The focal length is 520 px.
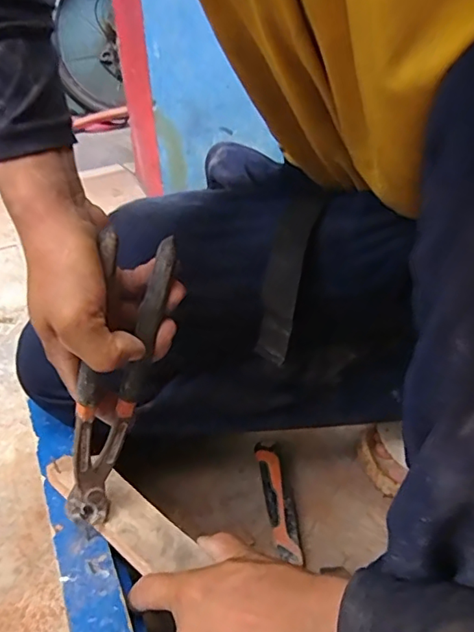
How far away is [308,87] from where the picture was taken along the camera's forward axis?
27.3 cm

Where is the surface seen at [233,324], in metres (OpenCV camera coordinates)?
(-0.004, 0.008, 0.460)

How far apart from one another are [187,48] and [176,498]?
762 millimetres

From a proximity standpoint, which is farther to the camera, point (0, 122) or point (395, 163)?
point (0, 122)

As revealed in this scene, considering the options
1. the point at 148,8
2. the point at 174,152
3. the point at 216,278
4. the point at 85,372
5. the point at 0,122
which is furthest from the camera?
the point at 174,152

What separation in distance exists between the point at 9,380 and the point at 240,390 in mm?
444

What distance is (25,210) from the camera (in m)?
0.30

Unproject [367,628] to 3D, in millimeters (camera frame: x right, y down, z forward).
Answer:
(64, 153, 249)

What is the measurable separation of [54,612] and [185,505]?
179 millimetres

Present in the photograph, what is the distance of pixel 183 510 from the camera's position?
0.59 metres

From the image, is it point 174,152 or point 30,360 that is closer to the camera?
point 30,360

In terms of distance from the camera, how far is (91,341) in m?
0.30

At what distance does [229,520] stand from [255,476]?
6.8cm

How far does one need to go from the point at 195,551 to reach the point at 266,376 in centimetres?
18.3

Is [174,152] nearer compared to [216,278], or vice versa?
[216,278]

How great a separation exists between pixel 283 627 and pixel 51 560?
1.193 feet

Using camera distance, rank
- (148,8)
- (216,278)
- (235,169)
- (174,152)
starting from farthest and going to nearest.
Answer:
(174,152)
(148,8)
(235,169)
(216,278)

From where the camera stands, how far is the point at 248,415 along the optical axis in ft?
1.70

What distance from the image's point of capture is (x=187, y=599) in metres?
0.31

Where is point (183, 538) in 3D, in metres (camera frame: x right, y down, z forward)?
(-0.041, 0.170, 0.385)

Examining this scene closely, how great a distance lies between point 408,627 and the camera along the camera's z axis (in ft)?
0.79

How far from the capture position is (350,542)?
0.55 meters

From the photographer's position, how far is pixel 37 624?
47.9 centimetres
